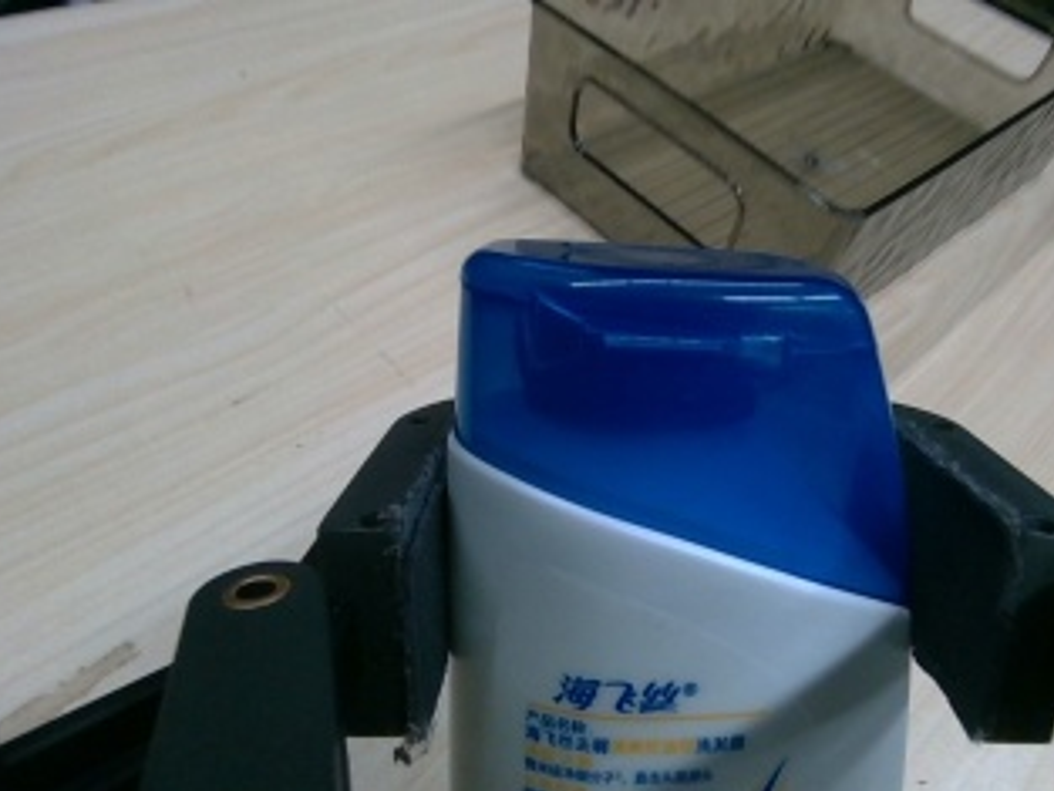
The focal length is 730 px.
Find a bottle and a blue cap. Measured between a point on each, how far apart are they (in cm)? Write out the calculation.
Bottle: pixel (678, 479), depth ≈ 7.6 cm
Blue cap: pixel (671, 395), depth ≈ 7.5 cm
Difference across the image ≈ 0.9 cm
Depth difference = 7.6 - 7.5 = 0.1 cm
Total distance = √(difference across the image² + depth difference²) = √(0.9² + 0.1²) = 0.9 cm
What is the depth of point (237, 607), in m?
0.064
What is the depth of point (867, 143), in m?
0.384
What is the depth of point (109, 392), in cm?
22.6
